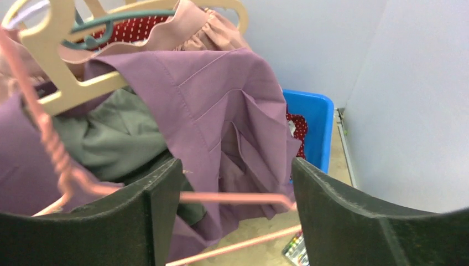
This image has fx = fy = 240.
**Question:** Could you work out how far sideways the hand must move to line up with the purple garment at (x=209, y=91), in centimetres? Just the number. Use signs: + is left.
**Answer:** 3.2

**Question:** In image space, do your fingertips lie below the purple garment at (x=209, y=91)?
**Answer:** yes

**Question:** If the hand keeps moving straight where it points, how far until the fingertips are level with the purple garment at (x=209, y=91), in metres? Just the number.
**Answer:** 0.129

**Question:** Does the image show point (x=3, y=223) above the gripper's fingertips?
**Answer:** no

